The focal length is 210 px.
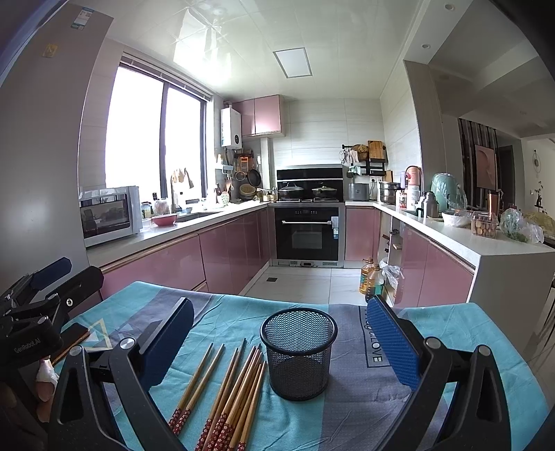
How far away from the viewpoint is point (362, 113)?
7.915 ft

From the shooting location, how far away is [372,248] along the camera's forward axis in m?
2.332

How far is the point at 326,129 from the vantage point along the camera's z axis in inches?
102.43

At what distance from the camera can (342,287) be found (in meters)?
2.035

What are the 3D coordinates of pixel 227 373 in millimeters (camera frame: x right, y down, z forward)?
(-75, 191, 258)

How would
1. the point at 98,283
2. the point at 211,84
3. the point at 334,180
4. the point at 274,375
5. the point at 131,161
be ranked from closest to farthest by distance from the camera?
the point at 98,283, the point at 274,375, the point at 131,161, the point at 211,84, the point at 334,180

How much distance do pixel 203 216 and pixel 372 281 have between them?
158.8 cm

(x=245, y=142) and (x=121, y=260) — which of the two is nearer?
(x=121, y=260)

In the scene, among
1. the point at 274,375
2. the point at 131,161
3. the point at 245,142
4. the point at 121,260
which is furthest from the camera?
the point at 245,142

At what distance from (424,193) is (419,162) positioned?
0.909ft

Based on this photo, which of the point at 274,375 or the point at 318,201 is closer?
the point at 274,375

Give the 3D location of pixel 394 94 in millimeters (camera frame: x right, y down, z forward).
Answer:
(1244, -1586, 1662)

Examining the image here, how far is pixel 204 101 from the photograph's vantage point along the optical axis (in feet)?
6.873

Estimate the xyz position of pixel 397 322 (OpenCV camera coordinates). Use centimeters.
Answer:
(5.4, 3.7, 8.2)

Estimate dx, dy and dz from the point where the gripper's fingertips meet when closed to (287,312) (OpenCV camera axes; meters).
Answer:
(0.009, 0.057, 0.136)

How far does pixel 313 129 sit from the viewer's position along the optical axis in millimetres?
2648

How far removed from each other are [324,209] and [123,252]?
2050 millimetres

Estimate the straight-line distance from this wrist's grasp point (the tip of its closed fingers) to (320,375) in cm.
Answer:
16.1

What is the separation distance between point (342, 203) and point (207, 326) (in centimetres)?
215.9

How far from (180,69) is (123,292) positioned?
83.59 inches

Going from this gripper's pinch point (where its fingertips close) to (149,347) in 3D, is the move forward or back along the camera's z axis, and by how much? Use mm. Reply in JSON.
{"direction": "back", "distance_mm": 65}

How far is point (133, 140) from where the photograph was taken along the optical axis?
1.288m

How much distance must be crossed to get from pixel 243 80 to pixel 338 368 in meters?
2.647

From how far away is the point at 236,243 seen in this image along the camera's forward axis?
5.844 feet

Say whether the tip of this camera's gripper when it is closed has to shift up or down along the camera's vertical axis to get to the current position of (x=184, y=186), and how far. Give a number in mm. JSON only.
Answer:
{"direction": "up", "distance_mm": 464}

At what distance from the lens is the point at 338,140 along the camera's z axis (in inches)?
102.37

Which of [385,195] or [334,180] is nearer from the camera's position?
[385,195]
